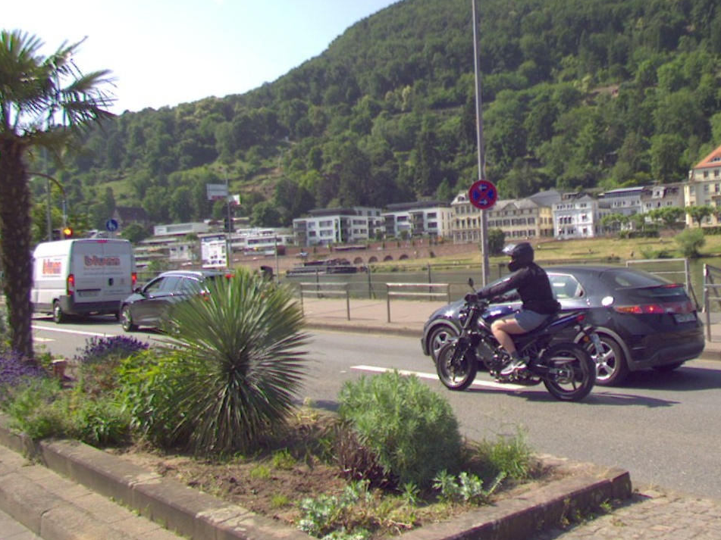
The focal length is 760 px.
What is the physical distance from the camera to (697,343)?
872 centimetres

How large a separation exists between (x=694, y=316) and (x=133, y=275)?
18868 mm

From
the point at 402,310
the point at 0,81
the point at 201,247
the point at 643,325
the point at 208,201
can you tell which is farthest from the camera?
the point at 201,247

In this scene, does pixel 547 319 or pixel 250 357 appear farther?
pixel 250 357

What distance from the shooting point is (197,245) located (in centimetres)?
3162

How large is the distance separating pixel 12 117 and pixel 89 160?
3.57ft

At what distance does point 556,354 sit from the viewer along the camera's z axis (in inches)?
313

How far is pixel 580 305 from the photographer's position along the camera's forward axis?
7714 millimetres

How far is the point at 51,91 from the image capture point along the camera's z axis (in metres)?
8.67

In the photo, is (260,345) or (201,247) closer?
(260,345)

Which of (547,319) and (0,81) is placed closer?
(547,319)

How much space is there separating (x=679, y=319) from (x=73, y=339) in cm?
1592

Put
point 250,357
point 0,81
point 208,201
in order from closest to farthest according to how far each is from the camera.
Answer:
1. point 0,81
2. point 250,357
3. point 208,201

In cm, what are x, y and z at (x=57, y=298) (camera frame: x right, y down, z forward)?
(-876, 79, 2355)

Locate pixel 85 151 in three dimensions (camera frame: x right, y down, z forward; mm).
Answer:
(-3099, -1329, 9076)

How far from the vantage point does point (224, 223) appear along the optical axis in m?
29.9

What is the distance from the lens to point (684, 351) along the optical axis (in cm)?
859

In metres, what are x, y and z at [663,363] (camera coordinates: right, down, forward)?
(3.54, 1.07, 8.51)

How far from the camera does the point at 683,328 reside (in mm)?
8765

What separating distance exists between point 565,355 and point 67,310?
18549 mm

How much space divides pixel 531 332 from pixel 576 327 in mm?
480

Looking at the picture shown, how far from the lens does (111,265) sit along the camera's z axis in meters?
23.9

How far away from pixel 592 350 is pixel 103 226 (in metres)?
33.7
